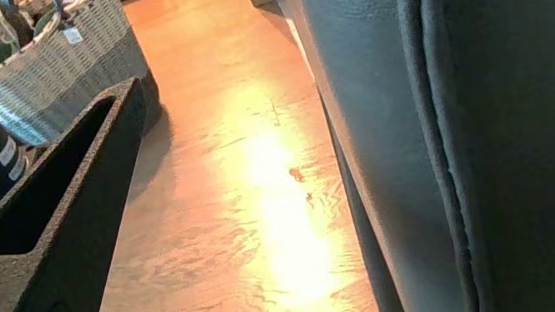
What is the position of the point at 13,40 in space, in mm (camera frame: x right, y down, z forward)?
(-583, -258, 1220)

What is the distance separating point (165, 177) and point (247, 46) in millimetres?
571

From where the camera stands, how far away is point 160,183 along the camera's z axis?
1276 mm

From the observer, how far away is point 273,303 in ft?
3.03

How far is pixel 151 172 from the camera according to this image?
1.32 meters

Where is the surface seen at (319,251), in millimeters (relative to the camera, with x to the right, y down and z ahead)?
(78, 168, 969)

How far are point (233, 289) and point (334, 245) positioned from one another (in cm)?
19.2

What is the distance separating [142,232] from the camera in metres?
1.17

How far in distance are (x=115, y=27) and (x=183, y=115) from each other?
287 millimetres

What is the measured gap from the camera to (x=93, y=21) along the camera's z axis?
1.32m

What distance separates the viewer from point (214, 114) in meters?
1.43

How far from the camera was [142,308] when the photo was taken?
1011 millimetres

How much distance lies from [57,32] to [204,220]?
55.6cm

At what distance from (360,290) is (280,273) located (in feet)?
0.50

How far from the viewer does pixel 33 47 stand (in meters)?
1.21

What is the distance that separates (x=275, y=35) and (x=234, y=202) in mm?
709

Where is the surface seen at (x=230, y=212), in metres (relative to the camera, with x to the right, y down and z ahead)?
(-0.092, 0.113, 1.121)

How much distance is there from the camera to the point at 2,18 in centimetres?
119.3
